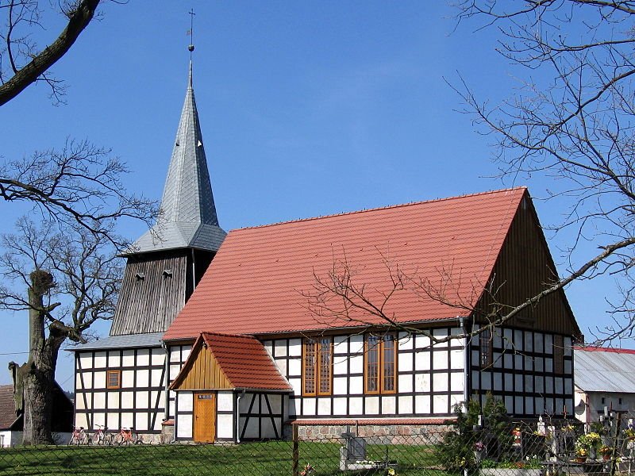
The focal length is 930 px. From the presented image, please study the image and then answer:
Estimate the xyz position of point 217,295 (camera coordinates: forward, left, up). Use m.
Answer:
(33.62, 3.61, -2.07)

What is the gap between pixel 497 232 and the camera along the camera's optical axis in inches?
1123

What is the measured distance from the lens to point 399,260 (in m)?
29.8

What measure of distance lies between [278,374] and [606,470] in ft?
52.9

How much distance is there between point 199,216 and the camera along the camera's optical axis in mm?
39375

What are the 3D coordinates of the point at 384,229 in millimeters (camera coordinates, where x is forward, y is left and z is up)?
(31719, -2278, 283)

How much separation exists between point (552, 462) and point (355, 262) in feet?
56.1

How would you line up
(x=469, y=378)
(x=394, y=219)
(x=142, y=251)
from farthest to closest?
1. (x=142, y=251)
2. (x=394, y=219)
3. (x=469, y=378)

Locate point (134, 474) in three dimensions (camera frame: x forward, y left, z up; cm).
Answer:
(1723, 338, -436)

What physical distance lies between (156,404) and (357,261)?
926 centimetres

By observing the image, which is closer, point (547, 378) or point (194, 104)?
point (547, 378)

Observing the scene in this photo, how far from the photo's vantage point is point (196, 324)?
32.7 metres

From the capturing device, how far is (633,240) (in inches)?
328

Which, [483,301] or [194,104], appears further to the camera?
[194,104]

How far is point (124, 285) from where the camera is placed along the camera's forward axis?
127ft

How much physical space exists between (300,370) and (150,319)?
369 inches

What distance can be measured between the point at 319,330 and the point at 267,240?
691 centimetres

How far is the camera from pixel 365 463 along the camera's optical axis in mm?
15734

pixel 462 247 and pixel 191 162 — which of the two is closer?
pixel 462 247

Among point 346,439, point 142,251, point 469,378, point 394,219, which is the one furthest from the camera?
point 142,251

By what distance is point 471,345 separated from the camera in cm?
2647

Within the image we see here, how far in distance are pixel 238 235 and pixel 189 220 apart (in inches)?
152

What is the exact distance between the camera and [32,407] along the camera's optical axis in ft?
112
